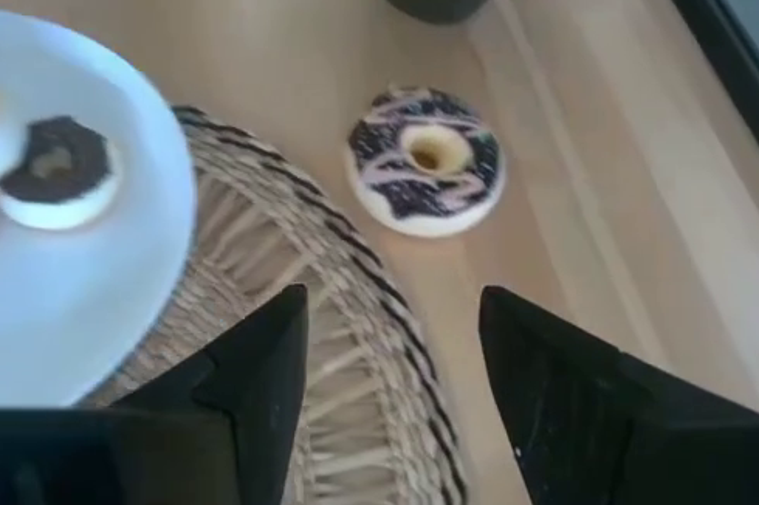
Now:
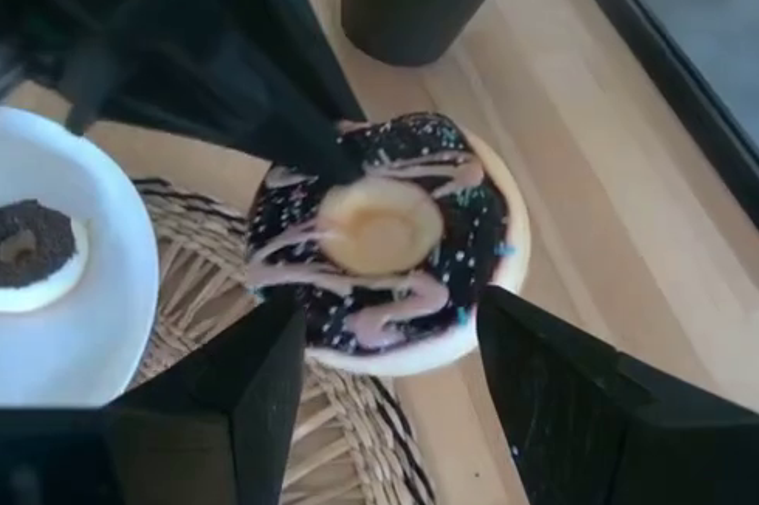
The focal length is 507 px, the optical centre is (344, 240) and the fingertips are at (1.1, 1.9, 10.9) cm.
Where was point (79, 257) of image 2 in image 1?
[113, 179]
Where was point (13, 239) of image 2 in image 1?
[47, 156]
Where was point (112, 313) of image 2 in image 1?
[144, 238]
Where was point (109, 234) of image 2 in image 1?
[143, 159]
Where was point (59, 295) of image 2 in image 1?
[93, 215]
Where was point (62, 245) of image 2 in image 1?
[97, 165]
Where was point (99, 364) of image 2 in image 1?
[131, 288]
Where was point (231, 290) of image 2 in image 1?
[264, 225]
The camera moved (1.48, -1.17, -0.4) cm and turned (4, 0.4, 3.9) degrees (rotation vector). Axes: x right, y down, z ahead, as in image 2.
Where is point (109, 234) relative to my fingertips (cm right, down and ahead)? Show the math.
Match in image 1: (143, 159)
Lens distortion: small
Without the rotation = (143, 159) rotated by (-4, -0.4, -3.9) degrees = (137, 209)
Parallax in x = 137 - 109 = 28 px
Pixels from centre = 137 - 344 = -207 px
Depth = (focal length * move right - pixels from centre * move ahead) / parallax = (507 * 1.48 - (-207) * (-0.4)) / 28 = (750.36 - 82.8) / 28 = 667.56 / 28 = 23.8 cm
Right of the camera = (x - centre x) * depth / focal length = (109 - 344) * 23.8 / 507 = -11.0 cm
Down from the camera = (y - centre y) * depth / focal length = (234 - 240) * 23.8 / 507 = -0.3 cm
Offset = (right, down, depth) - fingertips = (-11.0, -0.3, 23.8) - (1.1, 1.9, 10.9) = (-12.1, -2.2, 12.9) cm
Would closing now pinch that exact spot? no
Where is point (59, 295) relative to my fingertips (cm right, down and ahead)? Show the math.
Match in image 1: (93, 215)
Lens distortion: small
Without the rotation = (93, 215) rotated by (-4, -0.4, -3.9) degrees = (89, 268)
Parallax in x = 89 - 59 = 30 px
Pixels from centre = 89 - 344 = -255 px
Depth = (focal length * move right - pixels from centre * move ahead) / parallax = (507 * 1.48 - (-255) * (-0.4)) / 30 = (750.36 - 102) / 30 = 648.36 / 30 = 21.6 cm
Right of the camera = (x - centre x) * depth / focal length = (59 - 344) * 21.6 / 507 = -12.1 cm
Down from the camera = (y - centre y) * depth / focal length = (295 - 240) * 21.6 / 507 = 2.3 cm
Offset = (right, down, depth) - fingertips = (-12.1, 2.3, 21.6) - (1.1, 1.9, 10.9) = (-13.2, 0.4, 10.7) cm
Would closing now pinch that exact spot? no
